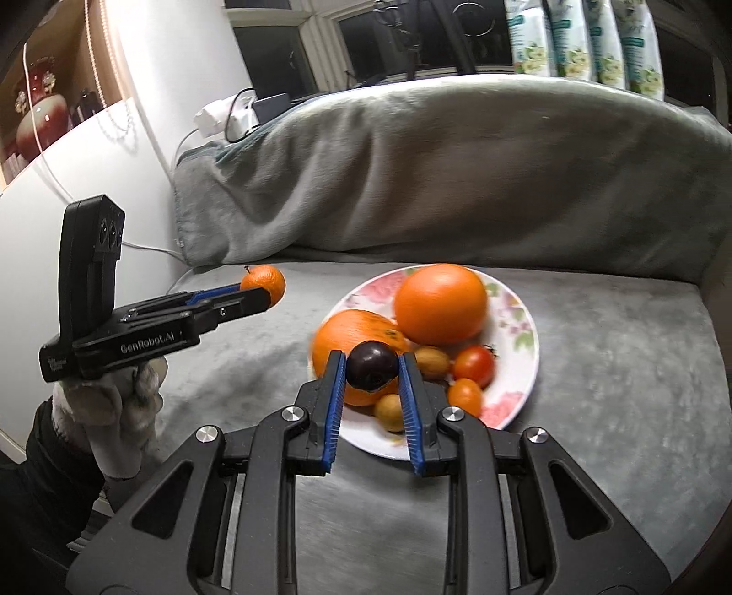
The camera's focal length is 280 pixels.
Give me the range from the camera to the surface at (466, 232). 276 millimetres.
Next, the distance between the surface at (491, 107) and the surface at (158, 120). 562 millimetres.
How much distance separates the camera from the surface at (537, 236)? 246 millimetres.
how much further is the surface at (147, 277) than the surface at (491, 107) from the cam 226 millimetres.
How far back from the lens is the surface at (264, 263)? 408 millimetres.
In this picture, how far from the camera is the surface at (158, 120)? 353 millimetres.
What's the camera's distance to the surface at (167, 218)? 435 millimetres.
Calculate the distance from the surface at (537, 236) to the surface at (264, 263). 368 millimetres.
